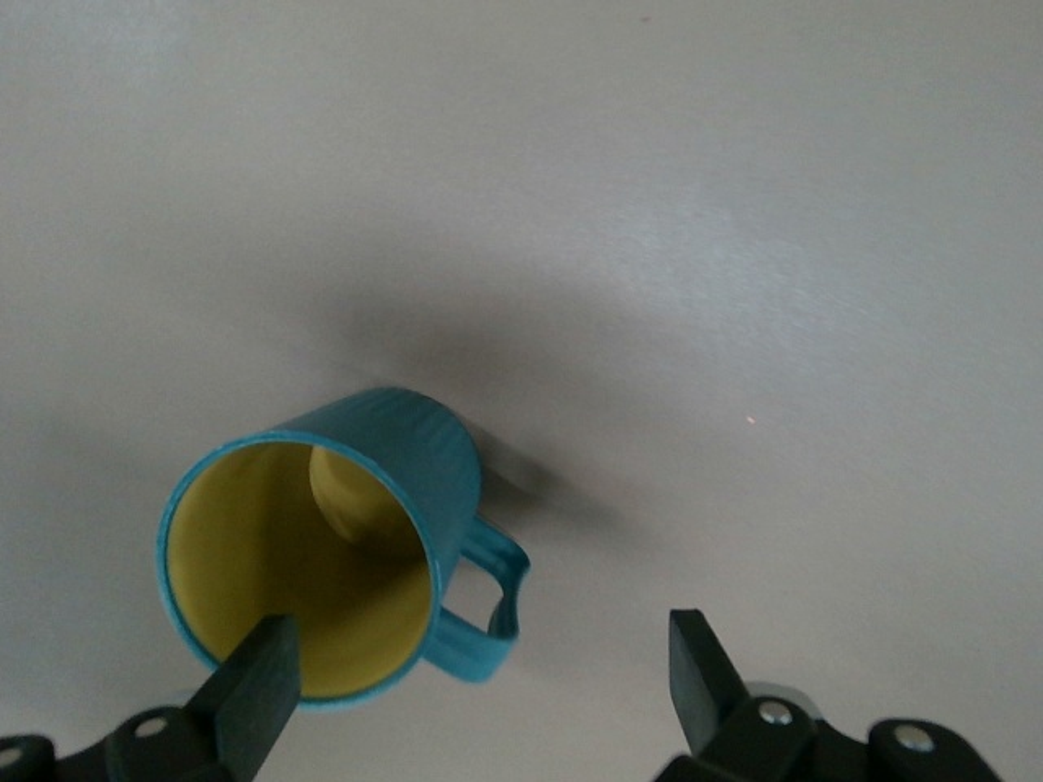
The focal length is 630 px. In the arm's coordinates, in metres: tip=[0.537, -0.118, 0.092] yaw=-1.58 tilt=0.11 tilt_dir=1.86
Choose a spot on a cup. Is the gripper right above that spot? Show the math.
Cup: pixel (400, 473)
Spot straight below the gripper: (522, 504)
Error right in the picture ≈ -0.025 m
Error up in the picture ≈ 0.036 m
Picture right, in the arm's axes = (cos(yaw), sin(yaw)) = (cos(-1.58), sin(-1.58)) = (-0.009, -1.000)
Picture up, in the arm's axes = (-sin(yaw), cos(yaw)) = (1.000, -0.009)
Move = error right * picture right + error up * picture up = -0.025 * (-0.009, -1.000) + 0.036 * (1.000, -0.009) = (0.036, 0.025) m
Goal = tip + move = (0.537, -0.118) + (0.036, 0.025) = (0.573, -0.093) m
Distance to move = sqrt(0.036^2 + 0.025^2) = 0.044 m
Lined up (within 0.02 m)? 0.044 >= 0.02, so no
